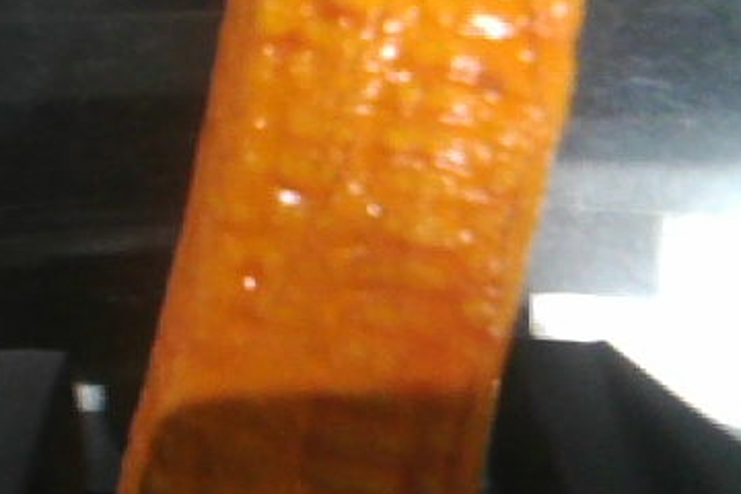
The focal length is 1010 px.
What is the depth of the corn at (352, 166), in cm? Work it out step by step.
Physical span ≈ 3.4 cm
Endpoints: (202, 136), (539, 205)
Apparent span = √((539 − 202)² + (205 − 136)²) = 344 px
Distance from the camera = focal length × physical span ÷ apparent span = 1010 × 3.4 ÷ 344 = 10.0 cm
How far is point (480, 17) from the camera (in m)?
0.10
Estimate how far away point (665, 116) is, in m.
0.13
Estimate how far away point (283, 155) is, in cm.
9.7
